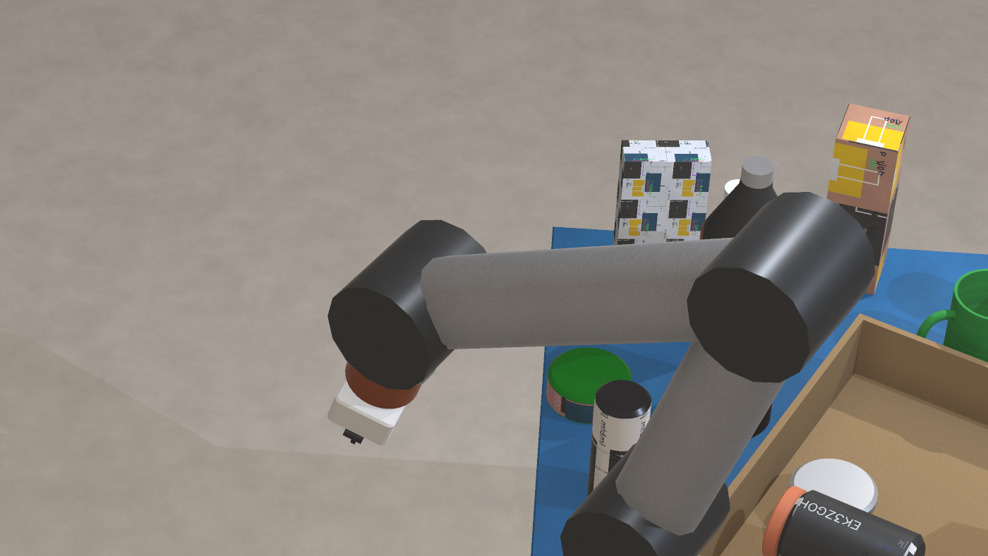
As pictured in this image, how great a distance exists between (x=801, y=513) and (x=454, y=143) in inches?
83.58

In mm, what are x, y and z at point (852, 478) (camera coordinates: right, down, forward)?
(345, 192, 2404)

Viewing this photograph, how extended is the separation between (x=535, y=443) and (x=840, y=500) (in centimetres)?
141.1

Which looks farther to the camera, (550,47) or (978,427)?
(550,47)

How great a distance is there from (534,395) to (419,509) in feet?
1.008

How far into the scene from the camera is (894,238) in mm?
4181

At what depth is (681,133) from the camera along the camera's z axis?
4.390 m

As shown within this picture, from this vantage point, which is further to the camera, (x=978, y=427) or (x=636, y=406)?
(x=978, y=427)

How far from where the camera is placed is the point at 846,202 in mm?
2615

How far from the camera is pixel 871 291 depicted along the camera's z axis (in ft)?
8.778

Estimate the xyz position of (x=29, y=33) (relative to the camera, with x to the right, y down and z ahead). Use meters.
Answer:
(-0.848, -0.446, 4.560)

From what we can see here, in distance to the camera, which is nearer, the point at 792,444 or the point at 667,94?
the point at 792,444

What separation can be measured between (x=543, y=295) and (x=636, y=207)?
613mm

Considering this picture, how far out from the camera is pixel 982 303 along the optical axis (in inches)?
101.10

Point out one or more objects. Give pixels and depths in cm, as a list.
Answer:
- jar (833, 529): 228.6 cm

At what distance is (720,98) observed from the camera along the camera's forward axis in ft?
14.688

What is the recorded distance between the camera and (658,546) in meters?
2.078

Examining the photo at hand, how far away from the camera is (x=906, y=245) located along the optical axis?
13.669 ft
